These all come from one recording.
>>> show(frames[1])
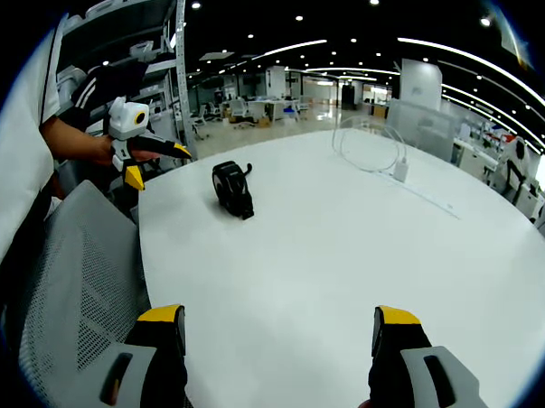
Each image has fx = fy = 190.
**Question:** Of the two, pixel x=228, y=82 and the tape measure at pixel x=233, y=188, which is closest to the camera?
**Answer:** The tape measure at pixel x=233, y=188

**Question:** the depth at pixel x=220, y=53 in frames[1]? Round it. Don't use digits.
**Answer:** Three hundred ninety-three centimetres

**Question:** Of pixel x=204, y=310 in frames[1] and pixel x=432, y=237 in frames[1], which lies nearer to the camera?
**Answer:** Pixel x=204, y=310 in frames[1]

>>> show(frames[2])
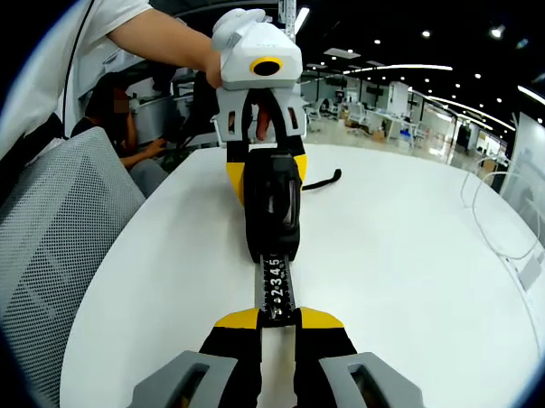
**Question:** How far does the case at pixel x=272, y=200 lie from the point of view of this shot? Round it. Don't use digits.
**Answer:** Fourteen centimetres

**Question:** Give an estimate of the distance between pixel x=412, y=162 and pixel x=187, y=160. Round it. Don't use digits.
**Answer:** Sixty-one centimetres

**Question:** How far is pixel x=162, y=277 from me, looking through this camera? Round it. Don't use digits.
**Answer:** Fifteen centimetres

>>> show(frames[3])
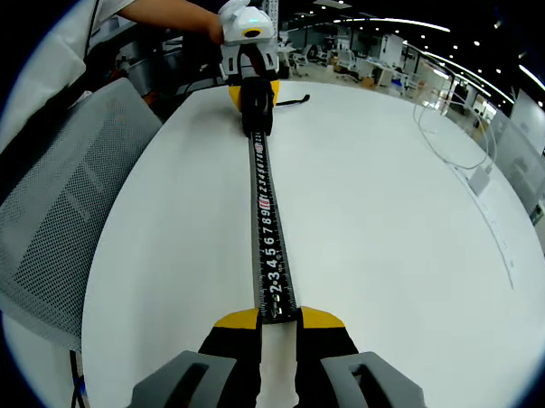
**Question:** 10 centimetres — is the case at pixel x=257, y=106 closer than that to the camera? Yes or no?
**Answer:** No

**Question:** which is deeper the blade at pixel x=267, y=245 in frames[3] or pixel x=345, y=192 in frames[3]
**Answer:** Pixel x=345, y=192 in frames[3]

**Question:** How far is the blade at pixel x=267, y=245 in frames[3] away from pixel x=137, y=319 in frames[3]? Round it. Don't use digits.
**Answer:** Thirteen centimetres

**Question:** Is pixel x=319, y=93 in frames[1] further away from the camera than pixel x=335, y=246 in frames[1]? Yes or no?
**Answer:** Yes

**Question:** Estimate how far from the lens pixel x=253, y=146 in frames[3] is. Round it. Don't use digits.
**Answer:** Twenty-four centimetres

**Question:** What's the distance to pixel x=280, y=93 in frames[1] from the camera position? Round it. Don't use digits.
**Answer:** Five hundred nineteen centimetres

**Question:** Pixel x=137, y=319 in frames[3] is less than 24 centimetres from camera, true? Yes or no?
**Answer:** Yes

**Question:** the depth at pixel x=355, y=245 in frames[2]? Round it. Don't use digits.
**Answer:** Eighteen centimetres

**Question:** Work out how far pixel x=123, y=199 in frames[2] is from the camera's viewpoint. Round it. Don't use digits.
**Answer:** Twenty-four centimetres

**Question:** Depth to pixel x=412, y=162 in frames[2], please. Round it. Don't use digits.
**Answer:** Forty-four centimetres

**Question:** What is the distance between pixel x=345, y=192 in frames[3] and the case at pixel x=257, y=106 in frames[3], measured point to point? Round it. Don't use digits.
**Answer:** Seventeen centimetres

